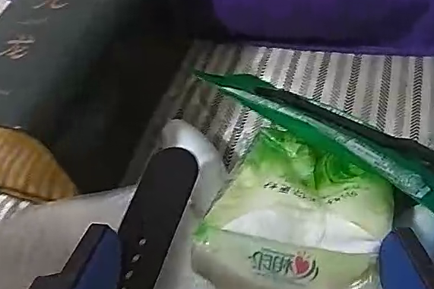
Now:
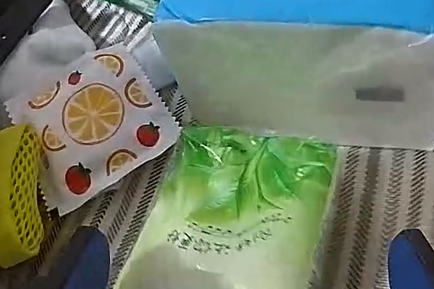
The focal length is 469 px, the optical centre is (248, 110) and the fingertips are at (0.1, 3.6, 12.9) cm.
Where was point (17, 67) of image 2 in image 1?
[184, 279]
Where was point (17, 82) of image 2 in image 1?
out of view
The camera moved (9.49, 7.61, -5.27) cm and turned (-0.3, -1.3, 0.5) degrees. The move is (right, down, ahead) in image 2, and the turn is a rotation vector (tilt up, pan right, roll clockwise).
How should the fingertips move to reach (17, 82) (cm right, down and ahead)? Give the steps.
In image 1: out of view, so can't triangulate
Depth ≈ 19.4 cm
Right of the camera ≈ -10.5 cm
Down from the camera ≈ -1.3 cm
From the fingertips = (right, down, depth) − fingertips = (-10.5, -1.3, 19.4) − (0.1, 3.6, 12.9) = (-10.6, -4.9, 6.5) cm
Between the fingers? no
